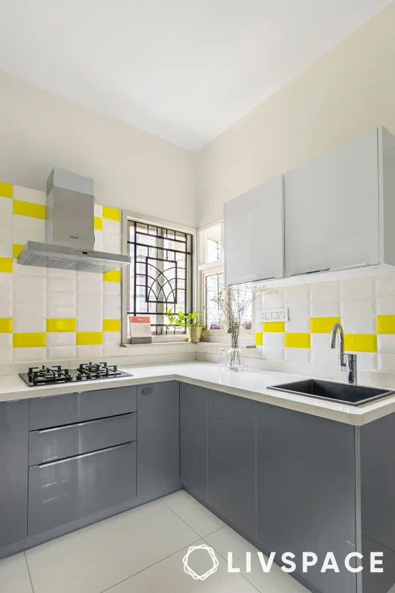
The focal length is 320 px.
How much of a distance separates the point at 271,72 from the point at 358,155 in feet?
3.97

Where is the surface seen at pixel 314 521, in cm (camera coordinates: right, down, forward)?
(49, 94, 134)

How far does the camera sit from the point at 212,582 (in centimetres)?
147

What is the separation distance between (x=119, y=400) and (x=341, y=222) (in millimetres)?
1623

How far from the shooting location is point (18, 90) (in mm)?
2328

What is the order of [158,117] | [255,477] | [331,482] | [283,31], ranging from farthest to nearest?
[158,117] → [283,31] → [255,477] → [331,482]

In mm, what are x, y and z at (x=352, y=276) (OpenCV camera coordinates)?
(885, -114, 1829)

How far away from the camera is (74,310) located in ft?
8.02

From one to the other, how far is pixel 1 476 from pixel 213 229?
8.23ft

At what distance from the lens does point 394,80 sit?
1.80 metres

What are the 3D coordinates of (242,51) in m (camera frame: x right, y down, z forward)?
(0.30, -1.62, 2.11)

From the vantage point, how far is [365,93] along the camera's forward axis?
1.93 metres

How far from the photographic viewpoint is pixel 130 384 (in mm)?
1998

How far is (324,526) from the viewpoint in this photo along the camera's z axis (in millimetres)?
1306

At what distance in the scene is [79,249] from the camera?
6.84 ft

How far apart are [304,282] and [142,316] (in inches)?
57.7

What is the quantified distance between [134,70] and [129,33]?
292mm

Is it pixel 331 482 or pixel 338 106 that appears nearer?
pixel 331 482

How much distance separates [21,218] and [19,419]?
4.51ft

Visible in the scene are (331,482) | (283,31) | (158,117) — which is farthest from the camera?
(158,117)

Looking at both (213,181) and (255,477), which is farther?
(213,181)

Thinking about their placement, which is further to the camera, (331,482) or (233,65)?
(233,65)

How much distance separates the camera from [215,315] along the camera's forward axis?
3.15 meters
